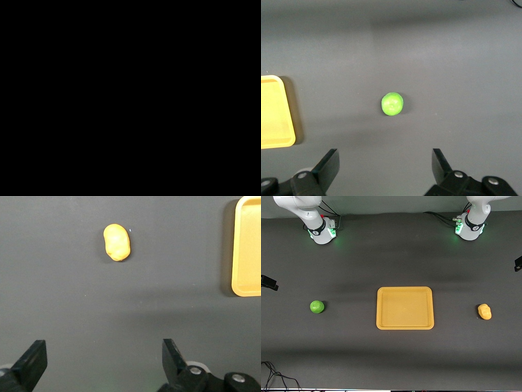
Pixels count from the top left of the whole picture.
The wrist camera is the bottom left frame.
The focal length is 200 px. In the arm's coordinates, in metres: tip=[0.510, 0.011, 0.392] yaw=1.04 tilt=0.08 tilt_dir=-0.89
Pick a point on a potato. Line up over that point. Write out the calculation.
Potato: at (117, 242)
Where the gripper would land: (117, 276)
Error right in the picture ≈ 0.001 m
Error up in the picture ≈ 0.093 m
Picture right, in the arm's axes = (cos(yaw), sin(yaw)) = (cos(1.04), sin(1.04)) = (0.506, 0.862)
Picture up, in the arm's axes = (-sin(yaw), cos(yaw)) = (-0.862, 0.506)
Move = error right × picture right + error up × picture up = 0.001 × (0.506, 0.862) + 0.093 × (-0.862, 0.506) = (-0.080, 0.048) m
Goal = tip + move = (0.510, 0.011) + (-0.080, 0.048) = (0.430, 0.059) m
Distance to move = √((-0.080)² + 0.048²) = 0.093 m
Lined up already (within 0.02 m)? 0.093 ≥ 0.02, so no
